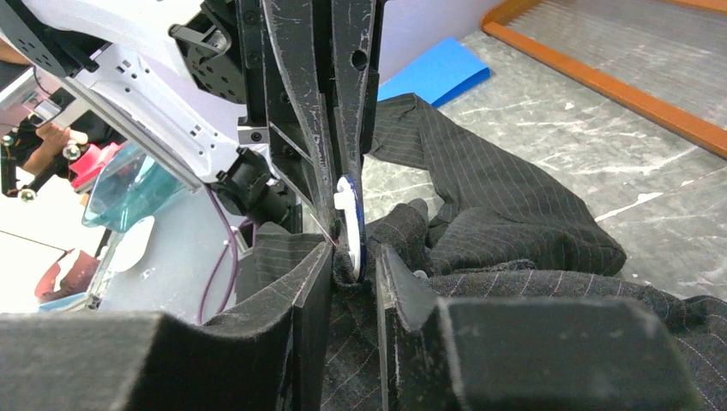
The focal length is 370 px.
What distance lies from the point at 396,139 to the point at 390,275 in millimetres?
540

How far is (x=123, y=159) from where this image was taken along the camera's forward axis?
108.2 cm

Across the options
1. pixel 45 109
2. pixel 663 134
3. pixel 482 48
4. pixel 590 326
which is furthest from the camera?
pixel 45 109

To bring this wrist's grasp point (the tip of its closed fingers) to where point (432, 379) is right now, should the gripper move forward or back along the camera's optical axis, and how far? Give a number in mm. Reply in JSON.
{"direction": "back", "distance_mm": 110}

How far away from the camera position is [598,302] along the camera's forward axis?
3.4 cm

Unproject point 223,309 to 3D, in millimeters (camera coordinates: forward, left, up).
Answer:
(573, 227, -164)

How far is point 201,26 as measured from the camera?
293 millimetres

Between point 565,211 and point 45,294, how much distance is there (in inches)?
117.33

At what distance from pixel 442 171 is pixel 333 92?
38.2 centimetres

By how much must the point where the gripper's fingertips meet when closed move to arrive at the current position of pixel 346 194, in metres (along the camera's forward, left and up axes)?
(0.002, 0.004, 0.022)

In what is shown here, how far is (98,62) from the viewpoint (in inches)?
16.07

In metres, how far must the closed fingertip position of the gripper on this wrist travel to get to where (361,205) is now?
0.019

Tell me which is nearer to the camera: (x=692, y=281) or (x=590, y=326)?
(x=590, y=326)

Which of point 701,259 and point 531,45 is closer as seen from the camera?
point 701,259

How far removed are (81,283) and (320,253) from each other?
268.9 centimetres

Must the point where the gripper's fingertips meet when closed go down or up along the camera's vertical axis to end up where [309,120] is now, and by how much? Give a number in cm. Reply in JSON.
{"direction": "up", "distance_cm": 5.4}

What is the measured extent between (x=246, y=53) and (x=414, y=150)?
0.431 metres

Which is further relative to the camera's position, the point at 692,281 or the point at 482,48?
the point at 482,48

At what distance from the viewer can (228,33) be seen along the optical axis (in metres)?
0.271

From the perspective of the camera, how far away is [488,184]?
18.60 inches

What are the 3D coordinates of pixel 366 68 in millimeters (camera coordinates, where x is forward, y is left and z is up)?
(169, 2, 62)

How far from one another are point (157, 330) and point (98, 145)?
5.497 ft

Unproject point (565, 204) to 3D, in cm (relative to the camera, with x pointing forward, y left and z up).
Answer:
(39.8, -21.0, 0.0)

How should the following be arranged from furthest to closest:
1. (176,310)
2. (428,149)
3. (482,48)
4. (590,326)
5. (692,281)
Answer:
(482,48)
(176,310)
(428,149)
(692,281)
(590,326)

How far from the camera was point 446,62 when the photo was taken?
680 millimetres

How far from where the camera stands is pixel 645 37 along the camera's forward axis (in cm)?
50.8

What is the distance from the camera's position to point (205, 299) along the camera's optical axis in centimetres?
60.7
